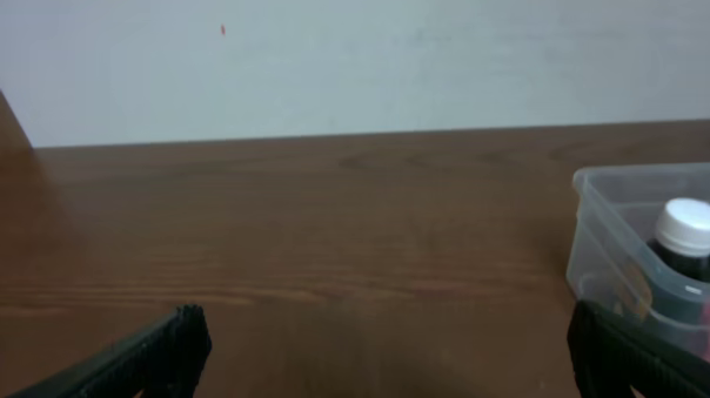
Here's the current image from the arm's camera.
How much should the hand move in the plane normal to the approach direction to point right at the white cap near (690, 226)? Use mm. right: 172, down: 39
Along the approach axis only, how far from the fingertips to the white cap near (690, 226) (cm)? 10.7
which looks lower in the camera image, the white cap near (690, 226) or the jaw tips the jaw tips
